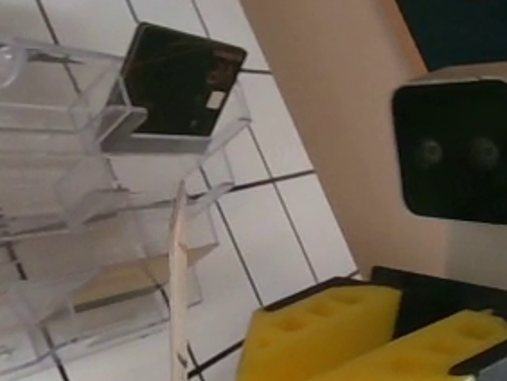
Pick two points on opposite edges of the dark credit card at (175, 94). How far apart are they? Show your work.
Real size ≈ 4.4 cm
Edges: (165, 134), (190, 36)
Size in pixels = √((190 - 165)² + (134 - 36)²) = 101 px
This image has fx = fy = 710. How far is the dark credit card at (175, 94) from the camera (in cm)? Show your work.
Distance from the camera = focal length × real size / size in pixels = 710 × 4.4 / 101 = 30.9 cm
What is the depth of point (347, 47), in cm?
68.2
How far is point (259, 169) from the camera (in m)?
0.566
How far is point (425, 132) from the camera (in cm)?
20.7
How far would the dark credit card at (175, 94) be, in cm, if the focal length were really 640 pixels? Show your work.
Distance from the camera = focal length × real size / size in pixels = 640 × 4.4 / 101 = 27.9 cm
